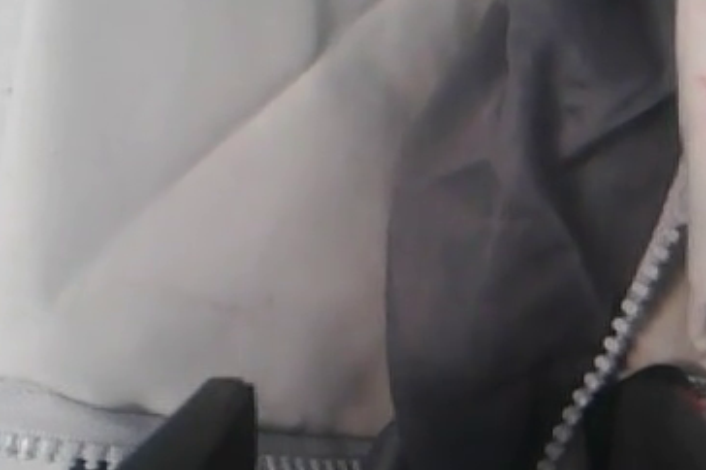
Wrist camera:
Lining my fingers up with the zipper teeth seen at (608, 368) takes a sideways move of 2.6 cm to the right.
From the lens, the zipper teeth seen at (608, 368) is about 14.8 cm away.
